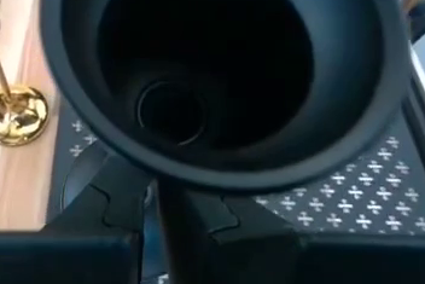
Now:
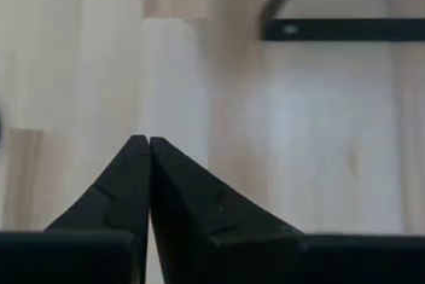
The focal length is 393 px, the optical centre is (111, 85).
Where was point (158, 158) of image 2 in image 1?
on the gripper
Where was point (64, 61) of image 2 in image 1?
out of view
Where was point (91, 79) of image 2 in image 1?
out of view
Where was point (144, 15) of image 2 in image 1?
out of view
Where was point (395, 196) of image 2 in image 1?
out of view
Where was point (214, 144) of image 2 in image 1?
out of view
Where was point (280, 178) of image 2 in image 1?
out of view
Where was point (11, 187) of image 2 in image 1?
out of view
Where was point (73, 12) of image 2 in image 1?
out of view
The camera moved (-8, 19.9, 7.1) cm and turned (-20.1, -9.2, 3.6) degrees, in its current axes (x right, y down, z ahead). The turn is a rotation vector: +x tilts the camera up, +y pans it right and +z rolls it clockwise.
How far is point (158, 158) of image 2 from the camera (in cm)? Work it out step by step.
Match in image 1: it moves with the camera, so can't triangulate
Estimated depth ≈ 8.6 cm
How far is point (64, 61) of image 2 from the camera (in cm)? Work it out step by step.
Match in image 1: out of view, so can't triangulate
Estimated depth ≈ 27.7 cm
